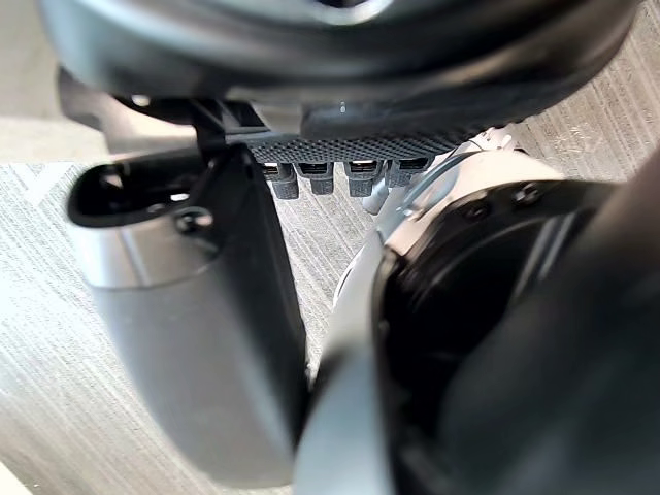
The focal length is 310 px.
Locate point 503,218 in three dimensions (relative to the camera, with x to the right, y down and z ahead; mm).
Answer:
(53, -10, 97)

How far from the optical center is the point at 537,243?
8.4 centimetres

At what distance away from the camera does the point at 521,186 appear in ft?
0.35

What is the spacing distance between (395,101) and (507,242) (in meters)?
0.06

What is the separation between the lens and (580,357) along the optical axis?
8.5 cm

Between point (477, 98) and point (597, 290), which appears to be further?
point (597, 290)

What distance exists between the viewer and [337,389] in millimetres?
71

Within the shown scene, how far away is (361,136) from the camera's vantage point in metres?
0.07

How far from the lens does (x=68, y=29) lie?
4.1 centimetres

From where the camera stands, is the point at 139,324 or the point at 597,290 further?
the point at 597,290

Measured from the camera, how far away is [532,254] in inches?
3.28

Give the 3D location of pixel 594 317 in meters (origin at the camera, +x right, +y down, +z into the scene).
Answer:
(0.073, 0.019, 0.087)

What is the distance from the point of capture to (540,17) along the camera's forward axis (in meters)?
0.04

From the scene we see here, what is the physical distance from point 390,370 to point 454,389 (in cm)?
1.3

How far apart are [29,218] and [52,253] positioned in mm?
94

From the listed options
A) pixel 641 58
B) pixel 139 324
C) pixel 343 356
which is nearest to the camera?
pixel 139 324

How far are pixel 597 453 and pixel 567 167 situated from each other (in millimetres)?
627

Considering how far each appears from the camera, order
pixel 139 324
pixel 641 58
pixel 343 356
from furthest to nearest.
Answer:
1. pixel 641 58
2. pixel 343 356
3. pixel 139 324

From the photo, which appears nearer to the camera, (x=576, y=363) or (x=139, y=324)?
(x=139, y=324)

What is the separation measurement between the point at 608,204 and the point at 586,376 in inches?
1.80

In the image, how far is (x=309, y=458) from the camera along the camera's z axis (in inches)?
2.49

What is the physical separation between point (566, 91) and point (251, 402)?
79 millimetres

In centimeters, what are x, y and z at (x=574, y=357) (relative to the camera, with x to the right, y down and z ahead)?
(6.6, 3.0, 8.5)
